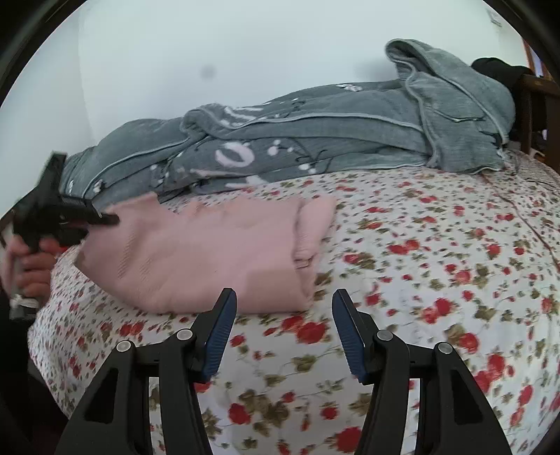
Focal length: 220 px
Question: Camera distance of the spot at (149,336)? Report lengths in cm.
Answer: 18.0 cm

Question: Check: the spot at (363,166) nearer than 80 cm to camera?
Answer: yep

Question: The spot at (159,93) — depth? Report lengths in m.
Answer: 0.680 m

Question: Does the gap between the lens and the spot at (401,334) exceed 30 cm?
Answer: nope

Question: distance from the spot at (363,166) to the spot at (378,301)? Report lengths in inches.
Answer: 14.0 in

